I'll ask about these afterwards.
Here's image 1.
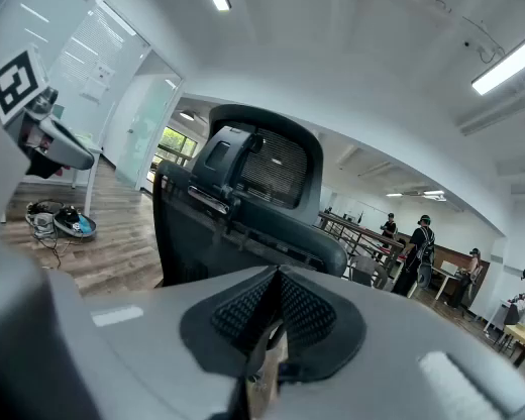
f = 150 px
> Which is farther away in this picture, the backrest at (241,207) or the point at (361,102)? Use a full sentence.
Comparing how far the backrest at (241,207) and the point at (361,102) are from the camera, the farther is the point at (361,102).
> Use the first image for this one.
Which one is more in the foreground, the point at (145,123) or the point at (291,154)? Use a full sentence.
Between the point at (145,123) and the point at (291,154), the one that comes first in depth is the point at (291,154).
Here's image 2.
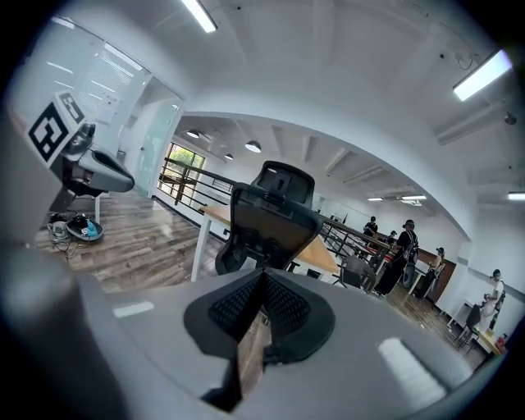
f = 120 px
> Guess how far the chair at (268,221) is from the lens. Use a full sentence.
Relative to the camera, the chair at (268,221) sits at a depth of 0.67 m.
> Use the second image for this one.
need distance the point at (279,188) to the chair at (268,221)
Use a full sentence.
The vector from the point at (279,188) to the chair at (268,221) has a length of 0.21 m.
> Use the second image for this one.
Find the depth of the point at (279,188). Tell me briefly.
The point at (279,188) sits 0.54 m from the camera.
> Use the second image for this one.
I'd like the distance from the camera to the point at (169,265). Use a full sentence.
The estimated depth of the point at (169,265) from the camera is 1.02 m.
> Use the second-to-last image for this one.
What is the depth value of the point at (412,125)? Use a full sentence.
The point at (412,125) has a depth from the camera of 1.47 m.
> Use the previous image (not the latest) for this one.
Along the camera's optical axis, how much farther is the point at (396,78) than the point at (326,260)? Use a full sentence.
The depth of the point at (396,78) exceeds that of the point at (326,260) by 1.09 m.
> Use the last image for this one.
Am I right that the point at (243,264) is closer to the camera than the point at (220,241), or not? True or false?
true
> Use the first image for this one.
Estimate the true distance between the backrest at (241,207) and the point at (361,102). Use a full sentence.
In the real scene, the backrest at (241,207) and the point at (361,102) are separated by 2.59 m, point to point.
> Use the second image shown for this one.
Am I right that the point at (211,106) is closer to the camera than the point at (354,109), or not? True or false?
false
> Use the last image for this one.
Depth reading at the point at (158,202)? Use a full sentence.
The photo places the point at (158,202) at a depth of 2.28 m.
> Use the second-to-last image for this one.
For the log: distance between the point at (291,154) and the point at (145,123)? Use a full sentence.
distance from the point at (291,154) to the point at (145,123) is roughly 3.32 m
